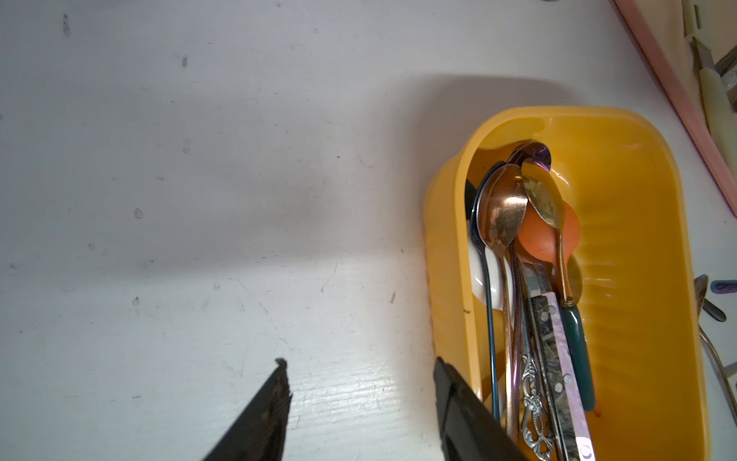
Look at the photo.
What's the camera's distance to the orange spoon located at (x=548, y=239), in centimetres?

It's about 18.6 cm away.

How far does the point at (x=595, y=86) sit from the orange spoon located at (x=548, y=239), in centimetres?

Looks like 16.5 cm.

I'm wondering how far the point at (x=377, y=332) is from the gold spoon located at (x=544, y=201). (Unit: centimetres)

Straight line: 14.0 cm.

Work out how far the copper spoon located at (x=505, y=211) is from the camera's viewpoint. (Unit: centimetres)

I'd say 17.7 cm.

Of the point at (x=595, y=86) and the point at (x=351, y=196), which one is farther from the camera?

The point at (x=595, y=86) is the more distant one.

